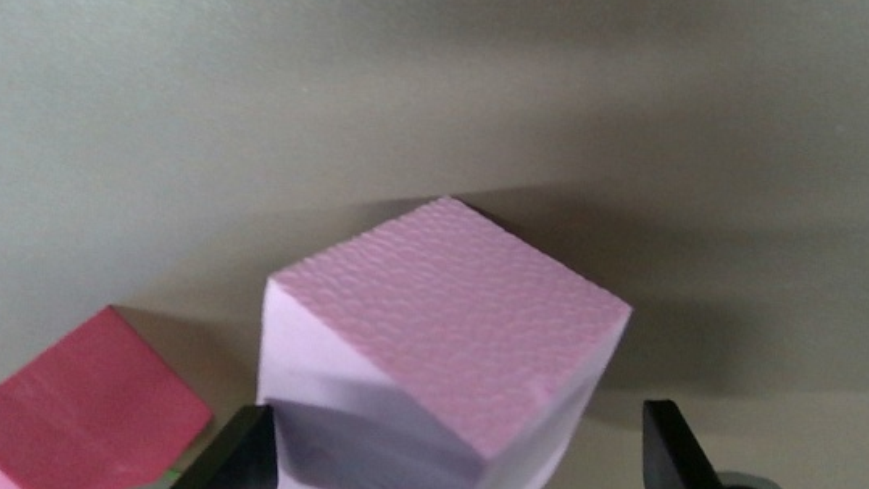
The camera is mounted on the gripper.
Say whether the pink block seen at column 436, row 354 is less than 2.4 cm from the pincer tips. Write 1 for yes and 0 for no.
0

